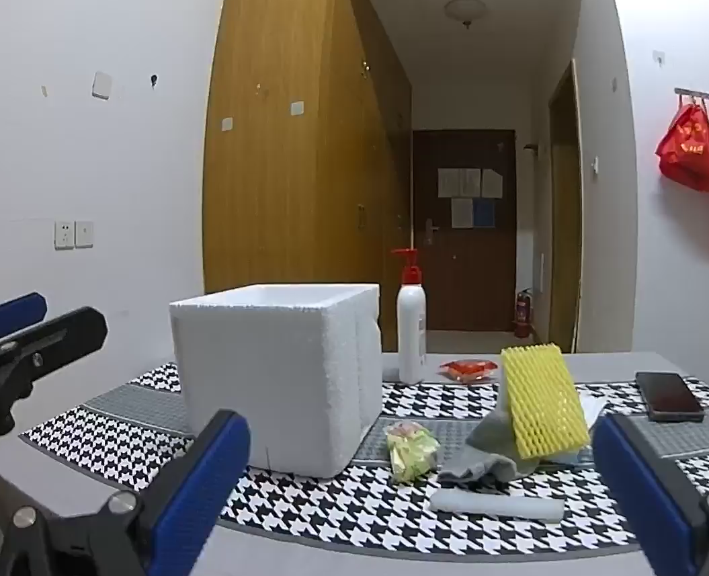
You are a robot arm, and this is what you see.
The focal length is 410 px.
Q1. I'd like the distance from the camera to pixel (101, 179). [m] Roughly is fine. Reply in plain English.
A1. Pixel (101, 179) sits about 1.2 meters away.

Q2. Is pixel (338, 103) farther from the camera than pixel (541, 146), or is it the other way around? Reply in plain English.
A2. It would be pixel (541, 146).

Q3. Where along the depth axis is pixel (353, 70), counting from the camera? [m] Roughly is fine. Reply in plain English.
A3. I'd say 2.0 meters.

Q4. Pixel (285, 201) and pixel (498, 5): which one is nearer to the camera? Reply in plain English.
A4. Pixel (285, 201), by the look of it.

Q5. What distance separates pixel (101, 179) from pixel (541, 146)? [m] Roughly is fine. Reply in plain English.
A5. They're about 3.1 meters apart.

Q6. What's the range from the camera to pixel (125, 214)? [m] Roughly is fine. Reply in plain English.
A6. About 1.4 meters.

